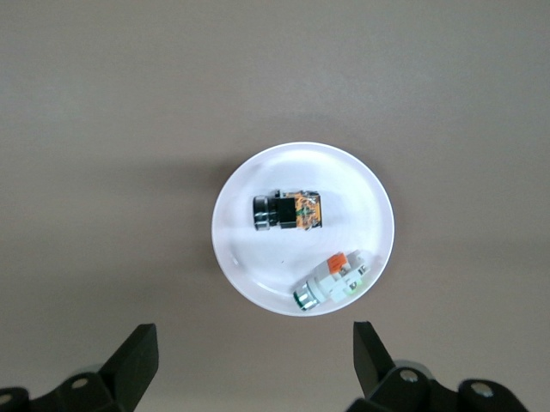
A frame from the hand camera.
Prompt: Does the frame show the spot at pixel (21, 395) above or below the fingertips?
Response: below

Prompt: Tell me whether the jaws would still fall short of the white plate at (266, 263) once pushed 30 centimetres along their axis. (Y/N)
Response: N

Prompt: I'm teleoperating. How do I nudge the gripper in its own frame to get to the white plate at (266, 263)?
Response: right: 0.2 centimetres, then down: 2.5 centimetres, then forward: 19.8 centimetres

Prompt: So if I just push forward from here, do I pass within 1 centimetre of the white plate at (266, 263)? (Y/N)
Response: N

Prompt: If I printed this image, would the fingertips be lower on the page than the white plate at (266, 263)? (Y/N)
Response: Y

